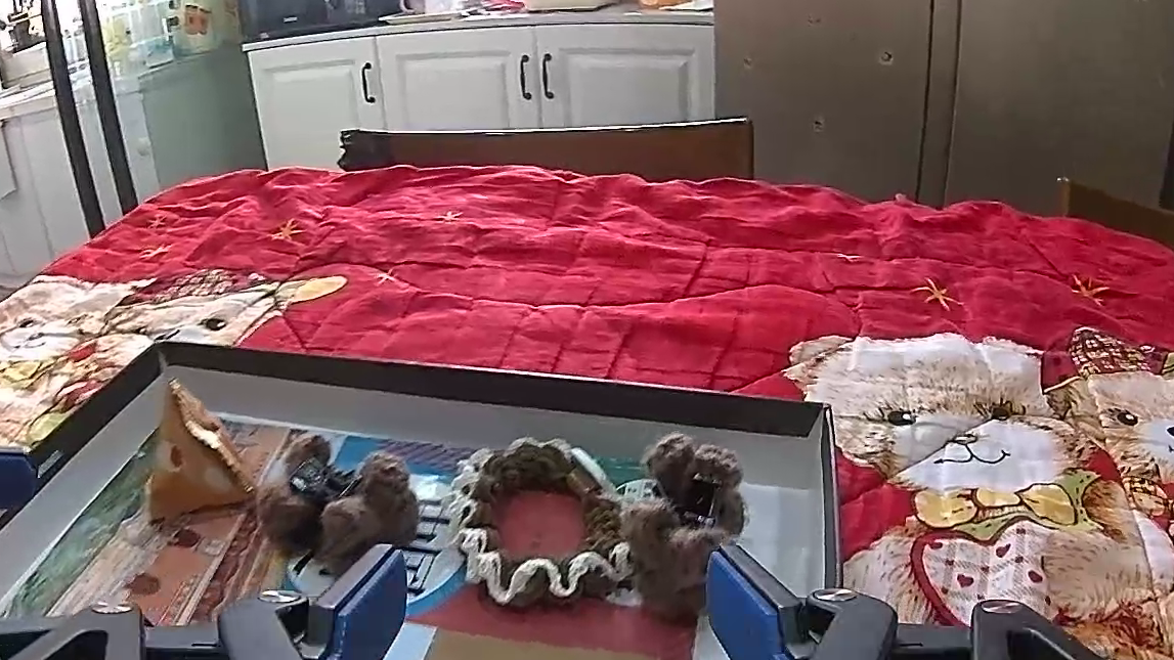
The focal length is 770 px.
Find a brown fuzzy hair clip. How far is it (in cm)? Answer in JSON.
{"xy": [675, 531], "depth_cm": 21.6}
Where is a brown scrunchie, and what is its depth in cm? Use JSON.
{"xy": [532, 466], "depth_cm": 28.8}
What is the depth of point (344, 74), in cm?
190.1
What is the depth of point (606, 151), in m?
0.767
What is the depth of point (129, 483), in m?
0.307
